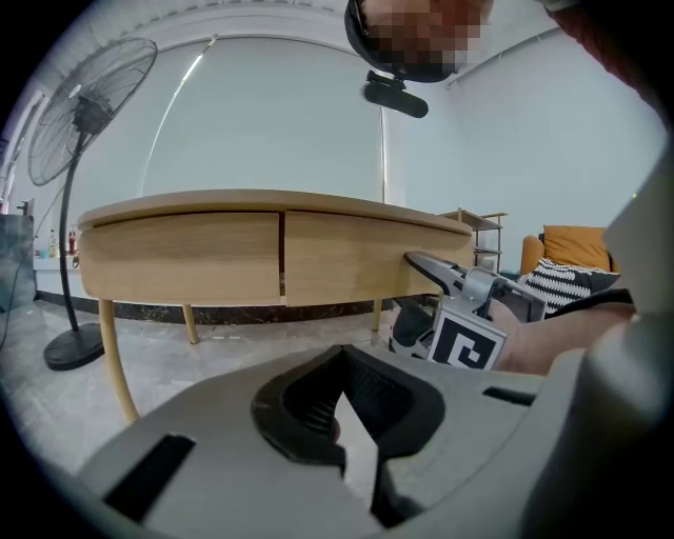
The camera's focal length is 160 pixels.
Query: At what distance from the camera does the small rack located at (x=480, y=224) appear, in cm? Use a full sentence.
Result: The camera sees the small rack located at (x=480, y=224) at a depth of 100.5 cm.
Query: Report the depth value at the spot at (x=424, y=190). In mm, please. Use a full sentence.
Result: Relative to the camera, the spot at (x=424, y=190) sits at a depth of 1038 mm.
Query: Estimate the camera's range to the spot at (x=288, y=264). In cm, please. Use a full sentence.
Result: The distance between the lens and the spot at (x=288, y=264) is 18.6 cm.
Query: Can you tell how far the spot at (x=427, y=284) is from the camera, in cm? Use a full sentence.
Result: The spot at (x=427, y=284) lies at roughly 25.9 cm from the camera.
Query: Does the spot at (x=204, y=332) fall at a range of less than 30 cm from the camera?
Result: No
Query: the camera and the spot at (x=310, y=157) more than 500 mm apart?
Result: Yes
